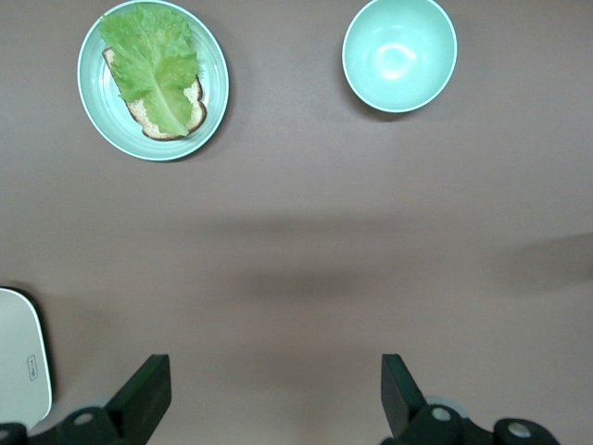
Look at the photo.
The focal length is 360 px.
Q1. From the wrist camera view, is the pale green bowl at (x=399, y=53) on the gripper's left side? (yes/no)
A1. no

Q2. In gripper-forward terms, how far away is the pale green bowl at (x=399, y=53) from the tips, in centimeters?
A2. Something like 32.1 centimeters.

